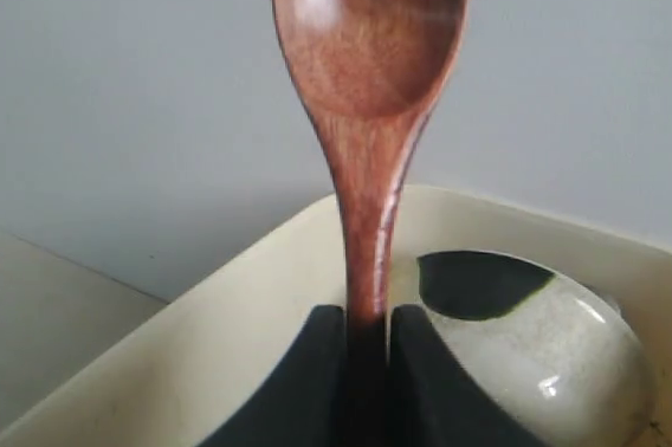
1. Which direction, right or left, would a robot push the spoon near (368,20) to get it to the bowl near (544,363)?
Right
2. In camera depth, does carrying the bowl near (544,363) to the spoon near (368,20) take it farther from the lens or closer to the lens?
Closer
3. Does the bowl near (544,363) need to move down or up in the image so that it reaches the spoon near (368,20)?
Up
